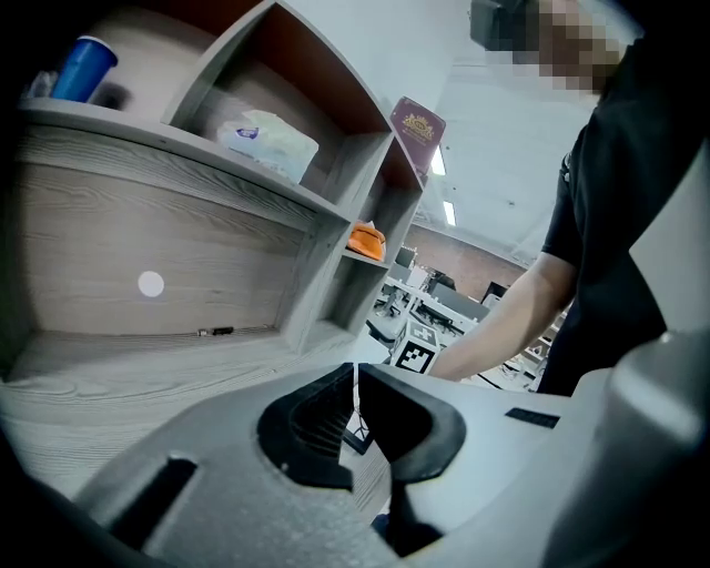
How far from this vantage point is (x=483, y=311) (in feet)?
6.544

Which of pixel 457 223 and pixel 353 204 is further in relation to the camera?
pixel 457 223

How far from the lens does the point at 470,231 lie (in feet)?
13.973

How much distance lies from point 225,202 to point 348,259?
40.6 centimetres

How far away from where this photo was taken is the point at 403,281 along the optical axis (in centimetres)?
272.5

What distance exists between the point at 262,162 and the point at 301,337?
35.7cm

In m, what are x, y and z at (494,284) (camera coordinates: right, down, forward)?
(3.826, 0.086, 3.808)

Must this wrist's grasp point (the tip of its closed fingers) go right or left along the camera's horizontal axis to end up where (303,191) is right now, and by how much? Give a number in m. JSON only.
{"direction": "left", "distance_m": 0.080}

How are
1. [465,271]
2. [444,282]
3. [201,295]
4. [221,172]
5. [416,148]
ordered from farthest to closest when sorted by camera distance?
1. [465,271]
2. [444,282]
3. [416,148]
4. [201,295]
5. [221,172]

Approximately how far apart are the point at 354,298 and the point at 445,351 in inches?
15.32

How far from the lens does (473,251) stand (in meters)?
4.283

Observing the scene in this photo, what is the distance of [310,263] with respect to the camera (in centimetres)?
37.6

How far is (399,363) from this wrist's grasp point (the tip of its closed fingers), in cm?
18.2

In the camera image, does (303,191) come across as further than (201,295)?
No

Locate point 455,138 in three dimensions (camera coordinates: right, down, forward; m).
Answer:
(1.412, -2.005, 1.699)

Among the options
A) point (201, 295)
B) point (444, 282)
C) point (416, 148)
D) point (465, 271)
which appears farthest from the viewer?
point (465, 271)

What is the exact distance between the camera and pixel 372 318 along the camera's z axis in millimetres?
778

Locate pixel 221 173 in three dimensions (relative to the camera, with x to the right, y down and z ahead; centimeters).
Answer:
(-21.3, -17.3, 19.9)

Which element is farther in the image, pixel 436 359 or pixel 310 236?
pixel 310 236

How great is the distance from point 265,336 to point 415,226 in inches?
223.53

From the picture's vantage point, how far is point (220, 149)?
11.8 centimetres

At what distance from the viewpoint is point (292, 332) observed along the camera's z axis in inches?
15.67

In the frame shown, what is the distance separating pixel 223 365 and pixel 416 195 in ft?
2.236

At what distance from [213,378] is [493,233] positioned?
18.395 ft

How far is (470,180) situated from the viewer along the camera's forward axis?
7.929ft

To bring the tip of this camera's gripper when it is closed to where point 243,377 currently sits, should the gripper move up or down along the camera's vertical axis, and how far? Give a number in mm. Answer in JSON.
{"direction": "down", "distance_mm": 128}

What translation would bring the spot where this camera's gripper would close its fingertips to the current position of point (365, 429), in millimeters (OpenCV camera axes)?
(13, 218, 137)
